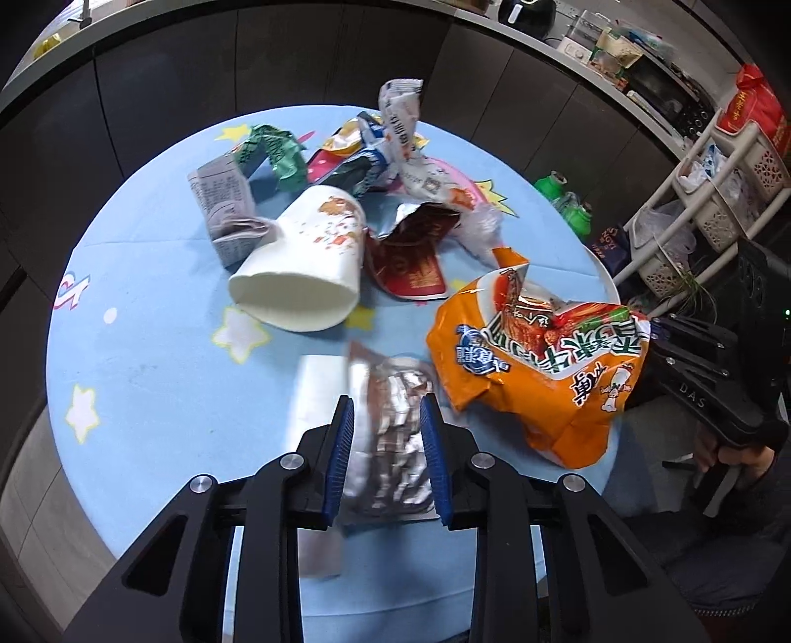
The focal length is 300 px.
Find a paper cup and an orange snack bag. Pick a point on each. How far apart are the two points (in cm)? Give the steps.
Paper cup: at (297, 282), depth ≈ 14.3 cm
Orange snack bag: at (561, 365), depth ≈ 14.5 cm
Offset across the image ≈ 14.4 cm
Depth offset = 14.5 − 14.3 = 0.2 cm
Straight-line distance = √(offset across the image² + depth offset²) = √(14.4² + 0.2²) = 14.4 cm
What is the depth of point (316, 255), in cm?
14.7
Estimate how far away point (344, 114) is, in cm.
32.2
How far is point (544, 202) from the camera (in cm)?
32.6
